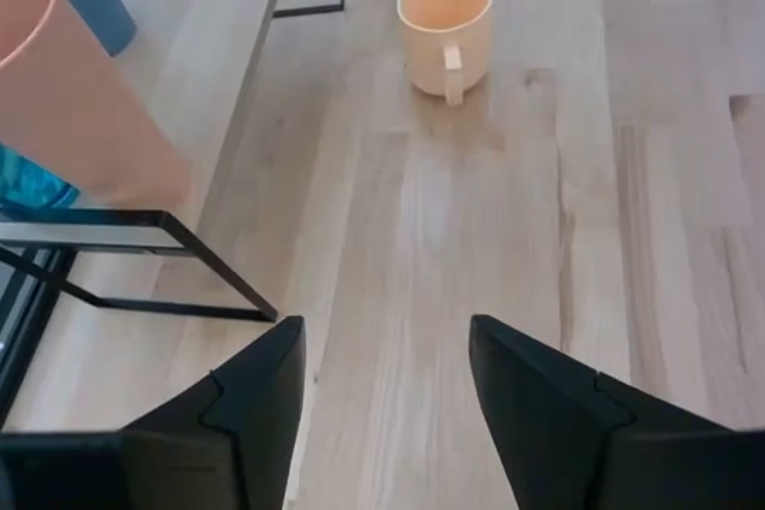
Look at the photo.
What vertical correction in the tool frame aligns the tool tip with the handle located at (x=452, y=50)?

9.1 cm up.

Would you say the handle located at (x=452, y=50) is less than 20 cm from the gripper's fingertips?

No.

